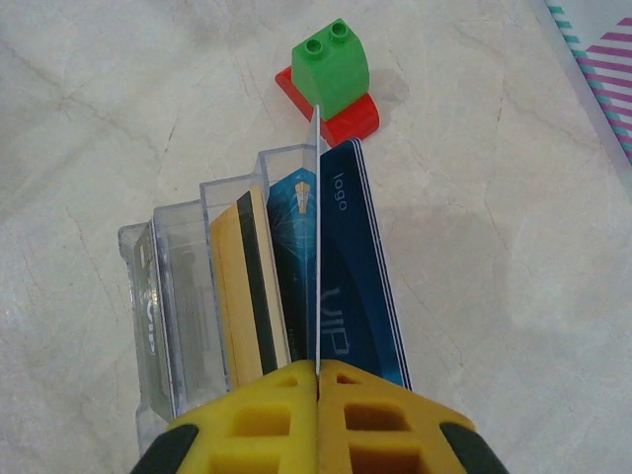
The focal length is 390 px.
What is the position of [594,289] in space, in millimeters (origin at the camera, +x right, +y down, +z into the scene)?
(169, 31, 229)

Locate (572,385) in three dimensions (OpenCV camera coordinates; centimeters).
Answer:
(14.8, 8.4, 21.8)

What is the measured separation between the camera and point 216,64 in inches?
9.45

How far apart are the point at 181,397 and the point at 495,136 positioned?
229 millimetres

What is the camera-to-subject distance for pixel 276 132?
23.4cm

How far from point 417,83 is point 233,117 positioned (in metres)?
0.12

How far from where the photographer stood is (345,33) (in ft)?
0.62

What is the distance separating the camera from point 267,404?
0.07 m

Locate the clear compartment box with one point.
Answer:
[168,296]

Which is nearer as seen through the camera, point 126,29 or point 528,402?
point 528,402

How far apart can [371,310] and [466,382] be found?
0.454 ft

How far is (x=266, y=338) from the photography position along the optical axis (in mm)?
130

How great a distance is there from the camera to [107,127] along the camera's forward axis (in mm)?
228

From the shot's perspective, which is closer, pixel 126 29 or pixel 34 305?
pixel 34 305

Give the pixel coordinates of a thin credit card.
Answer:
(316,247)

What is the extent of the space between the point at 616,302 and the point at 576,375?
0.169ft

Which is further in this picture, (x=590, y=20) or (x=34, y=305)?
(x=590, y=20)

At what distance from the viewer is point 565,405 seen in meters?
0.22

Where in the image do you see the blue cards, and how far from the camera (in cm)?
(355, 276), 11.5 cm

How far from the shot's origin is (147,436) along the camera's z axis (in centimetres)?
19.8
